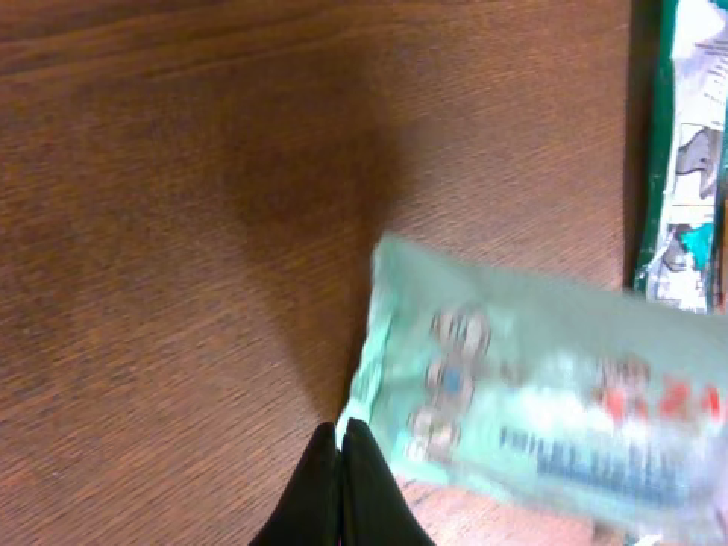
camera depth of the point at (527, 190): 205 millimeters
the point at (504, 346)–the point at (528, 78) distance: 125 millimeters
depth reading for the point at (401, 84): 161 millimeters
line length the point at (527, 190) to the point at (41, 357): 178 millimeters
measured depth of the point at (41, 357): 109 millimeters
